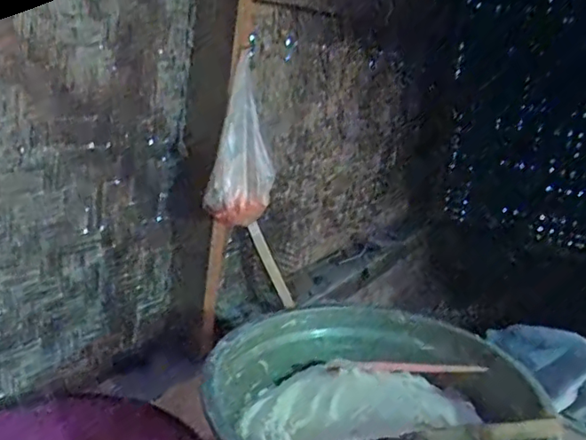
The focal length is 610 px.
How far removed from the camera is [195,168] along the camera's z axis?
4.001 feet

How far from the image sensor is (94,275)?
109.8 cm

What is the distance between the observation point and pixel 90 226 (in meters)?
1.059

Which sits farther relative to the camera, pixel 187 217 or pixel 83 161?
pixel 187 217

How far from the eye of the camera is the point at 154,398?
123.6 centimetres

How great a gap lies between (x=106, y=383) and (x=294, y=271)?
0.682m

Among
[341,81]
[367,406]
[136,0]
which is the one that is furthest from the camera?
[341,81]

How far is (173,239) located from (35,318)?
32.4 centimetres

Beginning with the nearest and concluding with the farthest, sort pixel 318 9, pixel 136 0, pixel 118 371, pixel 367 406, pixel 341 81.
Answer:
pixel 367 406 → pixel 136 0 → pixel 118 371 → pixel 318 9 → pixel 341 81

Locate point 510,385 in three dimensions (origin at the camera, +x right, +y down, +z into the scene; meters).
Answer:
(0.291, 0.222, 0.814)

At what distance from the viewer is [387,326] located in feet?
3.019

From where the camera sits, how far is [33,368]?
1.021m

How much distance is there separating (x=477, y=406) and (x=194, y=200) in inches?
26.64

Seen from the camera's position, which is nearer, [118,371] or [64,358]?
[64,358]

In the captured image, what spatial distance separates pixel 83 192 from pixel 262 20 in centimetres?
58.6

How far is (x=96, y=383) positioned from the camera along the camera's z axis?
114.3 cm

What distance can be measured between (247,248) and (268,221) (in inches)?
5.79

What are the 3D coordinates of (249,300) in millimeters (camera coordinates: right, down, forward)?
(-105, 195, 1474)

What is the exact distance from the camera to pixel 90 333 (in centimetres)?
112.3

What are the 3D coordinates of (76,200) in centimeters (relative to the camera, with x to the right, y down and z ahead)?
(-36.2, -3.3, 101.5)

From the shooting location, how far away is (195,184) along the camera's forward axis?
1229 millimetres

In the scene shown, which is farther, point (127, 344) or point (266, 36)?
point (266, 36)

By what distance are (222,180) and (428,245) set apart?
1.653 meters
